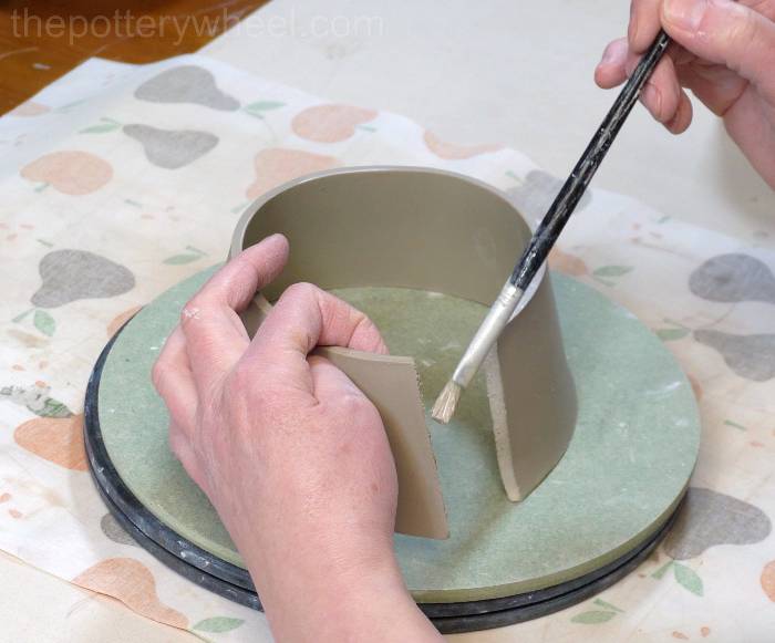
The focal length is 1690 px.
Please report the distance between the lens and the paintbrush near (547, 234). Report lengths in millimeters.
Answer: 667 millimeters
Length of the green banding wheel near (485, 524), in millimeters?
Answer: 252 millimeters
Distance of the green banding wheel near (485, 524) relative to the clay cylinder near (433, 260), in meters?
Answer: 0.175 meters
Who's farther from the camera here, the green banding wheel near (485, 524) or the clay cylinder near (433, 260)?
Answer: The clay cylinder
